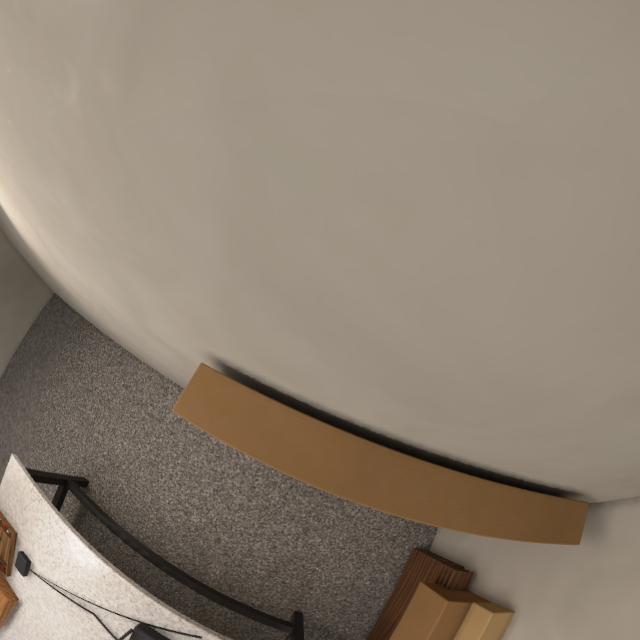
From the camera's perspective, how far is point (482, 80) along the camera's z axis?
87 millimetres

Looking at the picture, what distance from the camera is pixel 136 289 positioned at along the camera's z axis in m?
0.56

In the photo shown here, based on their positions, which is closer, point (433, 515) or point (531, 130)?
point (531, 130)

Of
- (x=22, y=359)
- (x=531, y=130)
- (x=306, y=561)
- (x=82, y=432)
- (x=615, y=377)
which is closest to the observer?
(x=531, y=130)

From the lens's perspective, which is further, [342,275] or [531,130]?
[342,275]

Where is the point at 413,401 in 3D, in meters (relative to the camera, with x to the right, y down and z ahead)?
(0.144, 0.125, 0.414)

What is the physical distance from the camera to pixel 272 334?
0.42 meters

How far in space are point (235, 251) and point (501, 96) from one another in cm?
26.9

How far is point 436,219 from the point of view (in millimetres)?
167

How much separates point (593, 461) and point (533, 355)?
1.444 ft

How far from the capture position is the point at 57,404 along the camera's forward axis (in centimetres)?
189.0

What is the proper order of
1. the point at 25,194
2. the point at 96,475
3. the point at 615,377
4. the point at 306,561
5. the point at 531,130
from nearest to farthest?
the point at 531,130 < the point at 615,377 < the point at 25,194 < the point at 306,561 < the point at 96,475

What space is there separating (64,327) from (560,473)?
3.90 m

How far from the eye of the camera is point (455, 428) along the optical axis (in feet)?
1.45

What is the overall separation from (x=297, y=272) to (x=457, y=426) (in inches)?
14.82

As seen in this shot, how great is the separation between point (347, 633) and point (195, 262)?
8.553 feet

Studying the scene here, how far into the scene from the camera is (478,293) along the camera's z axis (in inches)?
7.81

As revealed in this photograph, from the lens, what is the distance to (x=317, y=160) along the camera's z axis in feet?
0.55

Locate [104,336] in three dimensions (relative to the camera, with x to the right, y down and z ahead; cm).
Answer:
(-215.5, 16.5, 231.1)

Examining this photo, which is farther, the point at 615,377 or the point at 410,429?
the point at 410,429

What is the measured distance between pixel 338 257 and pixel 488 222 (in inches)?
4.87

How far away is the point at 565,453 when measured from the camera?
35.4cm

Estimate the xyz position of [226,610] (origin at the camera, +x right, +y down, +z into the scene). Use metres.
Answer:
(-0.693, 2.155, 1.263)
